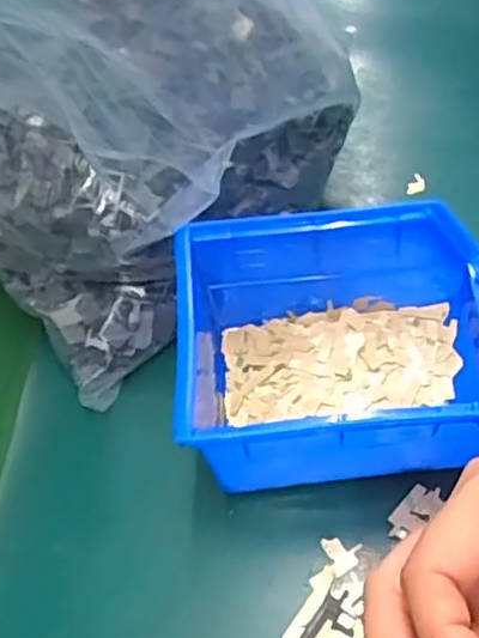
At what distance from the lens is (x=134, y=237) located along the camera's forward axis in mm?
324

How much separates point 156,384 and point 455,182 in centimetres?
20.9

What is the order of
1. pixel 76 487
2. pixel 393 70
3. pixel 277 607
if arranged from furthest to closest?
pixel 393 70
pixel 76 487
pixel 277 607

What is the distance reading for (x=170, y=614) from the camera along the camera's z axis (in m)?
0.304

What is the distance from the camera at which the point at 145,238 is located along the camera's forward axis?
32.3 centimetres

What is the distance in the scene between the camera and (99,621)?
308 millimetres

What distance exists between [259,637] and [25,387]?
169 mm

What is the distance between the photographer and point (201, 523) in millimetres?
325

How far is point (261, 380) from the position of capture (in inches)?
13.91

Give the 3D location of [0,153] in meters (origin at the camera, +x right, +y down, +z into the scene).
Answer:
(-0.102, -0.072, 0.347)

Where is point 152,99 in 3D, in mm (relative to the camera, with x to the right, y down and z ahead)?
(-37, -98, 346)

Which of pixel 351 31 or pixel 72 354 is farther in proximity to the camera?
pixel 351 31

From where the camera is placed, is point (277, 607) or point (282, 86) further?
point (282, 86)

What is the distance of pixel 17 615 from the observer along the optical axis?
31.3 centimetres

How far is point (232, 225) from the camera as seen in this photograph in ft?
1.066

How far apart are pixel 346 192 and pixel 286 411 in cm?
15.1

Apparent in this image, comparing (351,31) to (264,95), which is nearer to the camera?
(264,95)

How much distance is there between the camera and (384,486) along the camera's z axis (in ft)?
1.047

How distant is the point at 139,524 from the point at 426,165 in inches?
10.44

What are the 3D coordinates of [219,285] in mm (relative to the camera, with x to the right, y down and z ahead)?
(-8, -15, 352)

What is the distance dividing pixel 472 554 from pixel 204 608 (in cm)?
13.7

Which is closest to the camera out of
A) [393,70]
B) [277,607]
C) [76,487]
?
[277,607]

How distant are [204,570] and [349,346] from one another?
0.400 feet
